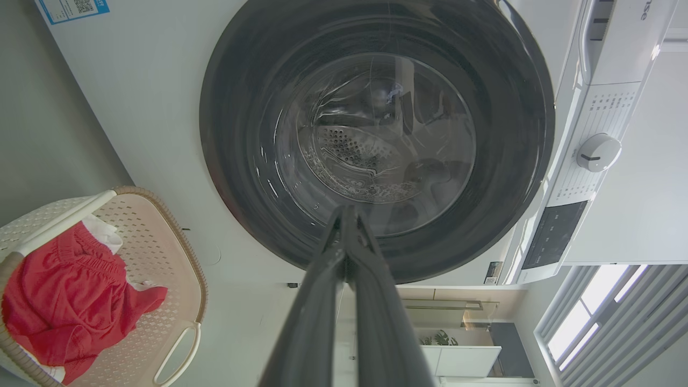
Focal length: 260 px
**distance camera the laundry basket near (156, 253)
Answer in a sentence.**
It's 0.438 metres away.

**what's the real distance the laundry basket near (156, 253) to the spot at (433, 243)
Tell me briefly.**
roughly 0.469 metres

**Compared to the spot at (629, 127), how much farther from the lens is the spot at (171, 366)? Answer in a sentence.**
I'd say 0.073 metres.

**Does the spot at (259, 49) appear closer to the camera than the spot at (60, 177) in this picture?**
Yes

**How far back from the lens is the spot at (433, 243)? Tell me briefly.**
Approximately 0.447 metres.

